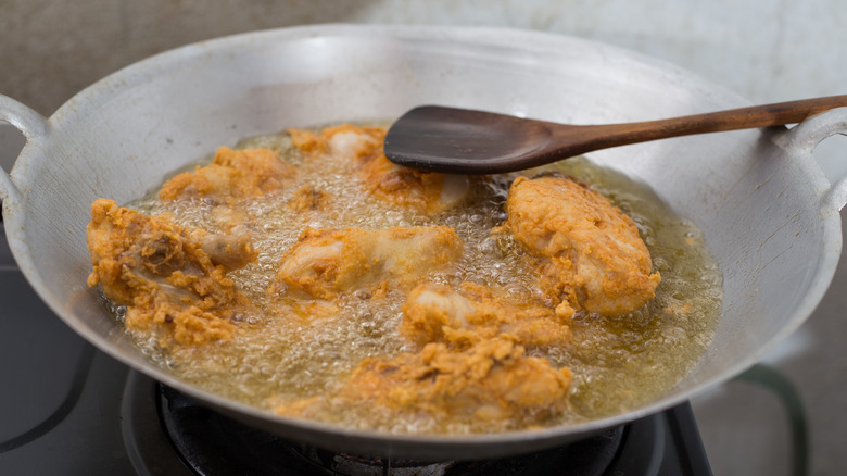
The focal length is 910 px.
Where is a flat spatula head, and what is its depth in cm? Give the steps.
Pixel: (465, 140)
Opposite edges: (387, 138), (547, 142)
Span in pixels = sqrt((547 - 387)^2 + (142 - 138)^2) = 160 px
Real span: about 8.7 cm
Distance from the camera = focal length * real span / span in pixels = 910 * 8.7 / 160 = 49.5 cm
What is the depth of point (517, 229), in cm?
44.3
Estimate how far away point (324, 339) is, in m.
0.396
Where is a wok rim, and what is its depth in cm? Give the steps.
Pixel: (362, 435)
Opposite edges: (3, 213), (805, 317)
Span in pixels = sqrt((805 - 3)^2 + (317 - 213)^2) = 809 px
Real span: about 29.3 cm
Distance from the camera = focal length * real span / span in pixels = 910 * 29.3 / 809 = 33.0 cm
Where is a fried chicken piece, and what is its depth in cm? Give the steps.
Pixel: (449, 385)
Opposite edges: (275, 409), (570, 380)
Span in pixels = sqrt((570 - 275)^2 + (409 - 380)^2) = 296 px
Real span: about 11.5 cm
Distance from the camera = focal length * real span / span in pixels = 910 * 11.5 / 296 = 35.4 cm
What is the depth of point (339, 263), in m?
0.416
